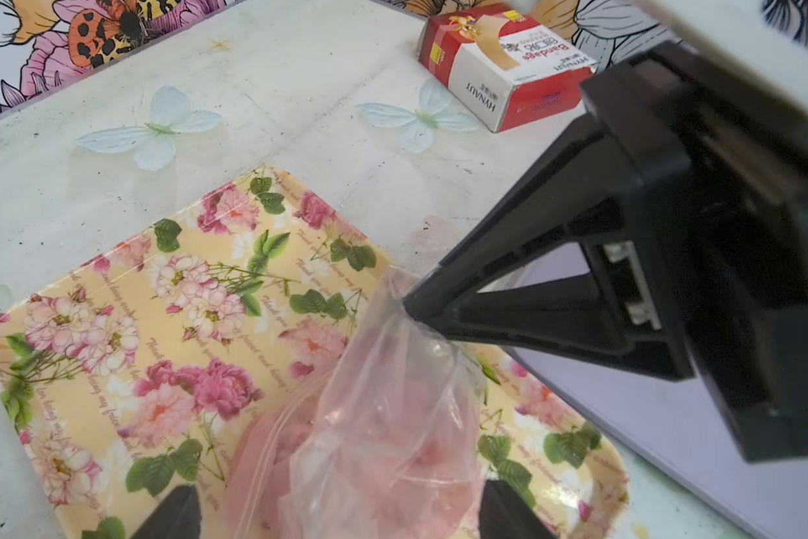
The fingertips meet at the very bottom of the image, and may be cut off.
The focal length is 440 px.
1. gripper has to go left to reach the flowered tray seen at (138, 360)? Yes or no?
Yes.
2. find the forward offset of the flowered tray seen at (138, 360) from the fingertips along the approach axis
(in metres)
0.139 m more.
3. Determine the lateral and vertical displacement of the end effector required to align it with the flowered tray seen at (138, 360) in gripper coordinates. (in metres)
It's 0.118 m left and 0.073 m down in the gripper's frame.
